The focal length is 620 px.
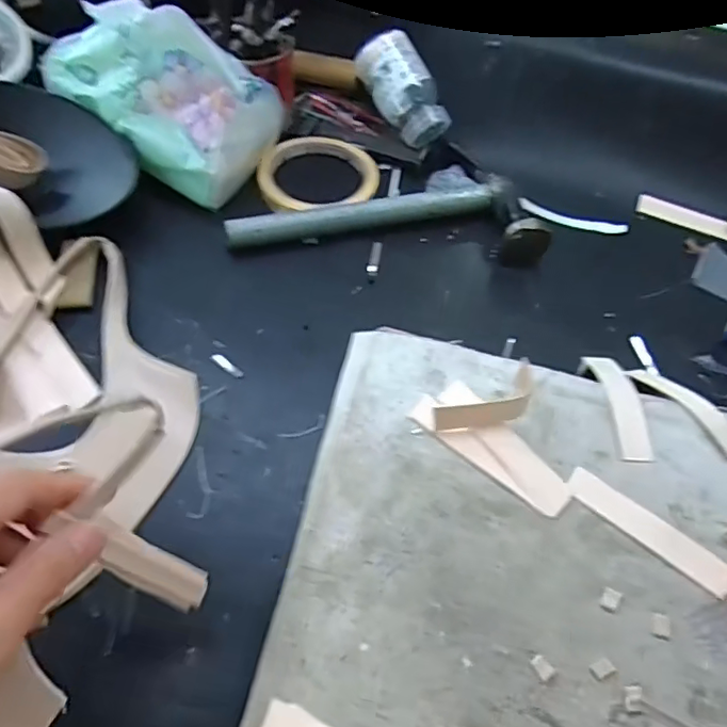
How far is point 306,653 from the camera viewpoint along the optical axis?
0.273 meters

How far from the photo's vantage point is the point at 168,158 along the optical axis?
0.446m

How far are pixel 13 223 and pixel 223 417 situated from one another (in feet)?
0.607

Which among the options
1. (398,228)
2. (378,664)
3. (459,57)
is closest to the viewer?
(378,664)

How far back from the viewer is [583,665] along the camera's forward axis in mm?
281

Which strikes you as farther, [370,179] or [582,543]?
[370,179]

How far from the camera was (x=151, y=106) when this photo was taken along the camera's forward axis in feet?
1.449

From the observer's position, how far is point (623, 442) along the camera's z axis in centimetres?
34.9

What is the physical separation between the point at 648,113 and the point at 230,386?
42.0cm

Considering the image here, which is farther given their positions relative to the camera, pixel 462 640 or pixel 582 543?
pixel 582 543

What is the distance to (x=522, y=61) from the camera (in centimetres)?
52.6

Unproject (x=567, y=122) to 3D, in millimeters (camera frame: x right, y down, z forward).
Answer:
(178, -211, 540)

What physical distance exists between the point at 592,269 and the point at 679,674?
0.283m

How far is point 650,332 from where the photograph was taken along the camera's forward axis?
436mm

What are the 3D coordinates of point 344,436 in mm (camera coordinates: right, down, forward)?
(-10, 40, 338)

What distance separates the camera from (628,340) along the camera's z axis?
1.412ft

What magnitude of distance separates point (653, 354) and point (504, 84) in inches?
10.56

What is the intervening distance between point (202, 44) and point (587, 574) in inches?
16.07

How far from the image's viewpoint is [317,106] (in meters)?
0.545

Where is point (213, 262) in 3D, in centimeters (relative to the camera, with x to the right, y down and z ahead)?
(-10.9, -7.3, 44.9)

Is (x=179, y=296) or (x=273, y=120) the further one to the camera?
(x=273, y=120)

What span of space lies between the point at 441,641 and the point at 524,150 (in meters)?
0.414

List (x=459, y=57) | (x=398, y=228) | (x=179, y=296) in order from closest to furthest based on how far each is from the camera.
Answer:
(x=179, y=296)
(x=398, y=228)
(x=459, y=57)
